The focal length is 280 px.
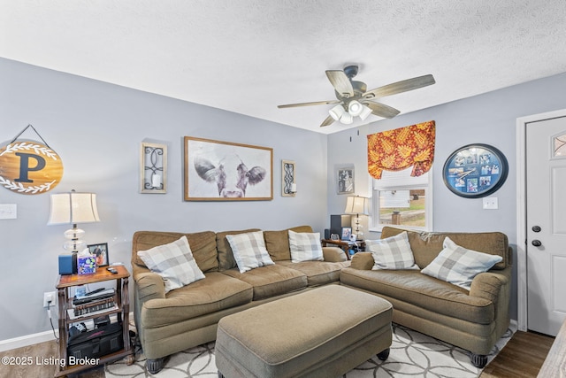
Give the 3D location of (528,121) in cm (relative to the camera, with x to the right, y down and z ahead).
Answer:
(249, -68, 283)

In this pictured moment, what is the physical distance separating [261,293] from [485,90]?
10.6ft

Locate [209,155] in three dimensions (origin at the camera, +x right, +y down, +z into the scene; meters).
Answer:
(-0.94, -0.43, 3.54)

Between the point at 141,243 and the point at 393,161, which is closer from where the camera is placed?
the point at 141,243

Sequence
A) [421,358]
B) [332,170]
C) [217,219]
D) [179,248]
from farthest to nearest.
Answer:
[332,170]
[217,219]
[179,248]
[421,358]

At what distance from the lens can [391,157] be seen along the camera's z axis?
3.99 meters

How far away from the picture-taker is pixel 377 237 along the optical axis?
414 cm

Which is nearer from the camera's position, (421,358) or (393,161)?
(421,358)

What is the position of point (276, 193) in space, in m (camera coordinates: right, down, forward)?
(-0.10, 0.07, 4.25)

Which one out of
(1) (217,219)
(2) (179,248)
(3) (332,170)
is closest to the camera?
(2) (179,248)

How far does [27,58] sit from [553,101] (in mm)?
4842

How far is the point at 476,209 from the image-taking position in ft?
10.5

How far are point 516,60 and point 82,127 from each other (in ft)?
13.3

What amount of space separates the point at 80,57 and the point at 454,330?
3.87 metres

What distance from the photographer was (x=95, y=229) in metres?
2.78

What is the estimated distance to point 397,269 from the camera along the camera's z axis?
10.2ft

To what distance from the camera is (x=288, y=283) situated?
9.60 ft

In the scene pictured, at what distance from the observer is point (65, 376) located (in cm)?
204

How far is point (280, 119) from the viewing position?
13.4 ft

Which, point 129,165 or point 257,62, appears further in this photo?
point 129,165

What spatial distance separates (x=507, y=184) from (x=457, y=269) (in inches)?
44.5

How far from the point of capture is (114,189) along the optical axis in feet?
9.54

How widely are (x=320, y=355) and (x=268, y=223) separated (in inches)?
99.9
